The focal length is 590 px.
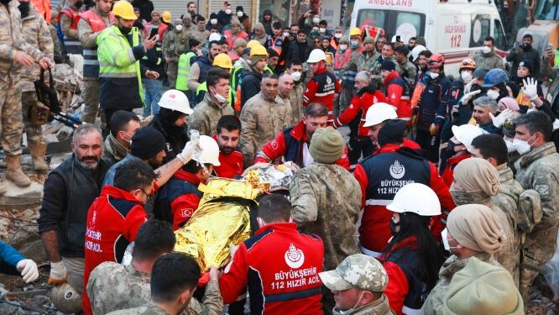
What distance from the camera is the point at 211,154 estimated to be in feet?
15.3

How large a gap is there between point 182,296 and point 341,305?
0.82 m

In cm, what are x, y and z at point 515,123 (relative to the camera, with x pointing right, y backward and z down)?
(220, -541, -32)

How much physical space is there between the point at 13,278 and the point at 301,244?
3.47m

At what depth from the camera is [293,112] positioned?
27.4ft

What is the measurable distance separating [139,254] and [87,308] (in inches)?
42.5

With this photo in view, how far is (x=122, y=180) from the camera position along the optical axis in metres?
3.79

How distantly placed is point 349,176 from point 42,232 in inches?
89.1

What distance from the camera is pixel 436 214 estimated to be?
12.6ft

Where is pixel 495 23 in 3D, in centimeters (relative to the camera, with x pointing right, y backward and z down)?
(565, -1521, -349)

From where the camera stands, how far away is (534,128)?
17.1 feet

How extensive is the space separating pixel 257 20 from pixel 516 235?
2135 cm

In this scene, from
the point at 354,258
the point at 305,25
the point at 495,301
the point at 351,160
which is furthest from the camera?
the point at 305,25

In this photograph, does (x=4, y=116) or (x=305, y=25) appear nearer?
(x=4, y=116)

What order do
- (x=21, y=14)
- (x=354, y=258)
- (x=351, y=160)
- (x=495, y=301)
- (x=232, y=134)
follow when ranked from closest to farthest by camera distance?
(x=495, y=301) < (x=354, y=258) < (x=232, y=134) < (x=21, y=14) < (x=351, y=160)

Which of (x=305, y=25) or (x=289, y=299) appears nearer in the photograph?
(x=289, y=299)

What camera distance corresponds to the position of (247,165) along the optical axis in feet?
21.0

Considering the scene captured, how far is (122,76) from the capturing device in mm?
7356

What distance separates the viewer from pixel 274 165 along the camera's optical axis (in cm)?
540

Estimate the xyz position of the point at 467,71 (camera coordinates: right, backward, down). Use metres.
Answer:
(3.11, -9.66, -1.42)

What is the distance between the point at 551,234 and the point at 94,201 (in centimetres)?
385

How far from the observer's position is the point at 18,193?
20.1ft

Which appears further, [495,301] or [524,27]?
[524,27]
